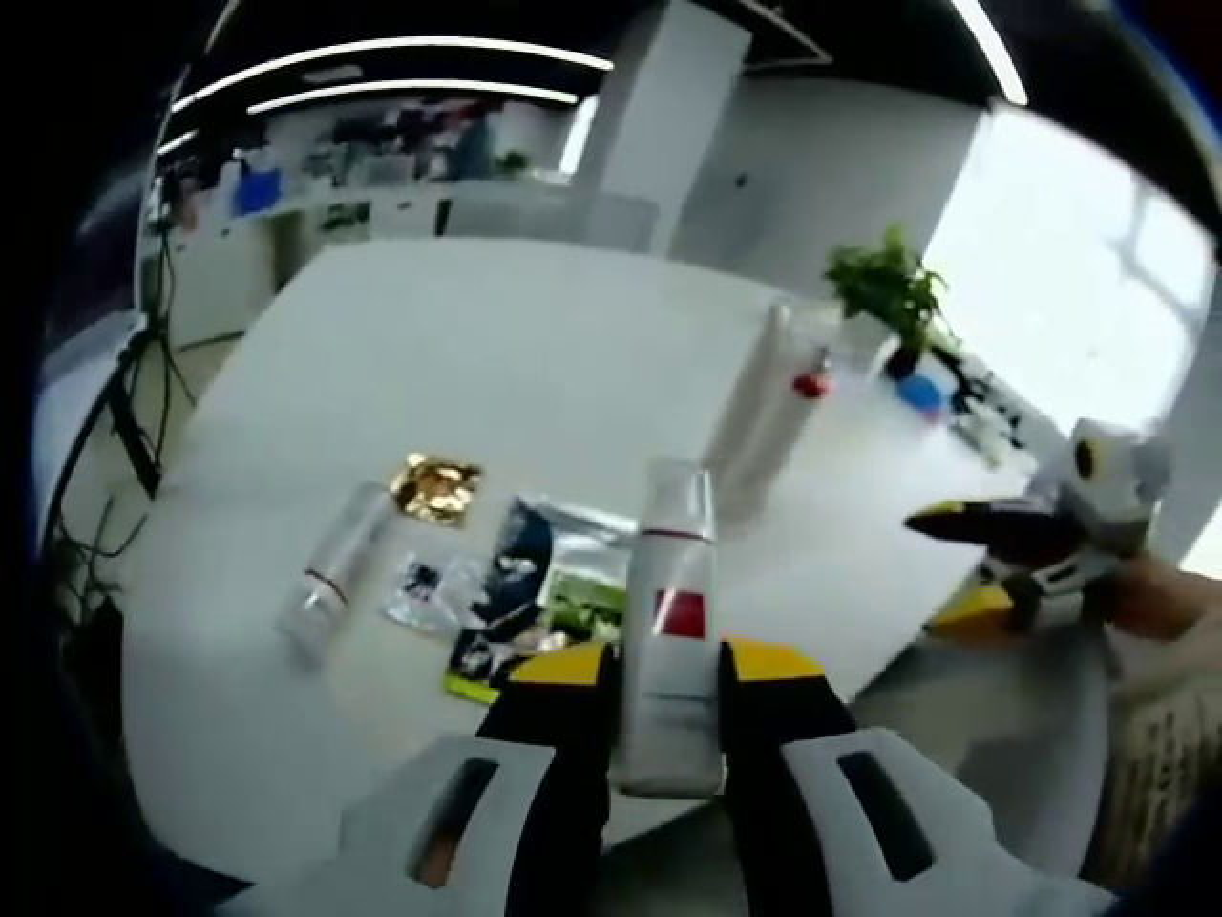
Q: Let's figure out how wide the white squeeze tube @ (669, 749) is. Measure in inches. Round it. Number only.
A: 1
